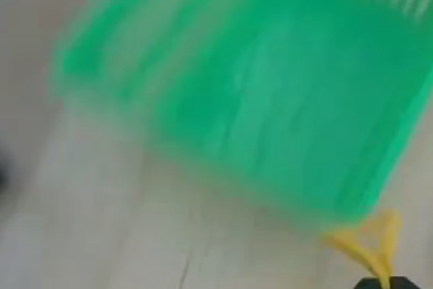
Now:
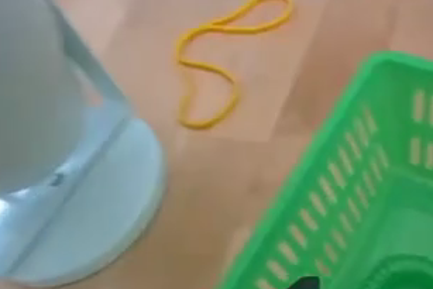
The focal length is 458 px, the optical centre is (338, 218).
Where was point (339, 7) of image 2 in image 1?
out of view
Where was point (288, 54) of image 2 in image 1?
out of view
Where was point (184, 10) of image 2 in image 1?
out of view
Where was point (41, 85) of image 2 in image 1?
out of view
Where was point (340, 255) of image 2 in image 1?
[225, 19]
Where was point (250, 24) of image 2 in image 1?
out of view
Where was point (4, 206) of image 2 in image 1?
out of view
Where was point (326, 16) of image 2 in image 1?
out of view
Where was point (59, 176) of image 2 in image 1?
out of view
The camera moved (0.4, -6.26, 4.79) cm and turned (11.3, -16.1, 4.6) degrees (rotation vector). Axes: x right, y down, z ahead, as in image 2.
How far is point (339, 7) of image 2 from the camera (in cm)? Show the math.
Match in image 1: out of view, so can't triangulate
Depth ~ 27.7 cm
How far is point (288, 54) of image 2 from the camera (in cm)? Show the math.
Match in image 1: out of view, so can't triangulate
Depth ~ 26.5 cm
